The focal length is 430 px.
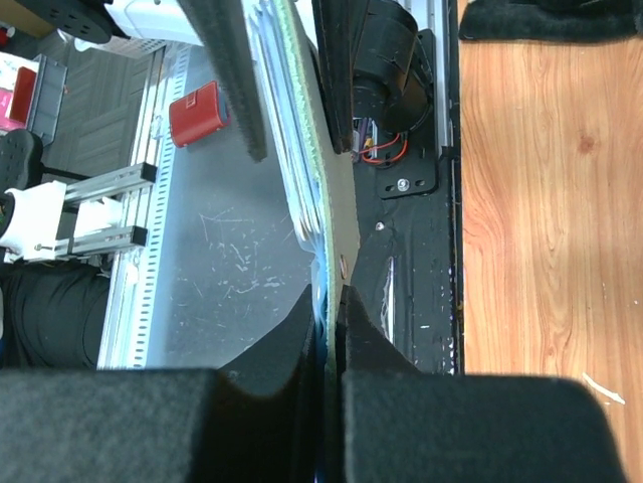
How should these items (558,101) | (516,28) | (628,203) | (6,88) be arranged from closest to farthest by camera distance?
(628,203), (558,101), (516,28), (6,88)

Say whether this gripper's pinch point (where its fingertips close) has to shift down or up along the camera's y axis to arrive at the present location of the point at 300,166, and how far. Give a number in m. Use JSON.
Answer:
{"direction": "up", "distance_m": 0.037}

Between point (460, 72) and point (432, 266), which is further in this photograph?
point (460, 72)

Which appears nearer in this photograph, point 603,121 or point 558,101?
point 603,121

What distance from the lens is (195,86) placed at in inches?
29.31

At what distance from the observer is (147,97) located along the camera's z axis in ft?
2.71

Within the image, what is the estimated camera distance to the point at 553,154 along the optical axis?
0.39 metres

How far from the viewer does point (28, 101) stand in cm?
303.4

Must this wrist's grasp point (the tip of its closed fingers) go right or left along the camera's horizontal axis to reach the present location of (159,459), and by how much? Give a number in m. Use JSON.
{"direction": "left", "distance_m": 0.016}

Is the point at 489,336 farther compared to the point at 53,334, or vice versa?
the point at 53,334

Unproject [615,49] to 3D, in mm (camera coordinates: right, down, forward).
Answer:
(268, -175, 372)

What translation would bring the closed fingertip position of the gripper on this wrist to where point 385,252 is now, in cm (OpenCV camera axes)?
(6.4, -0.7, 31.1)

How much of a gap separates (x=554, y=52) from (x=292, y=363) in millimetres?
450

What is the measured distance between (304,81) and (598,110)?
0.38m

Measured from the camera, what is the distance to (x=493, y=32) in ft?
1.44

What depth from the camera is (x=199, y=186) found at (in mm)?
672

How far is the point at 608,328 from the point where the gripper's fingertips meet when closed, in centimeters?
29.3

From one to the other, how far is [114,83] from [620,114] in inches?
116.76

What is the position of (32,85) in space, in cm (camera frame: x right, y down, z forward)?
(-196.8, -106.8, 306.8)

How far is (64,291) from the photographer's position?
831 millimetres

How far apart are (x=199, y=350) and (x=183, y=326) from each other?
0.05m

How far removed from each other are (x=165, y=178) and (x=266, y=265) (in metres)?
0.29

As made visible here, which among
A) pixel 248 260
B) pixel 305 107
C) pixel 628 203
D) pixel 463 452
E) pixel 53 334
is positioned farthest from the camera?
pixel 53 334

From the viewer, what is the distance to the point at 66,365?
844mm

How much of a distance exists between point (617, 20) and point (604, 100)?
0.07m

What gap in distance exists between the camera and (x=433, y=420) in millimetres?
31

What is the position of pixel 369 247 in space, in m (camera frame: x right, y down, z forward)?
(0.053, 0.006, 0.471)
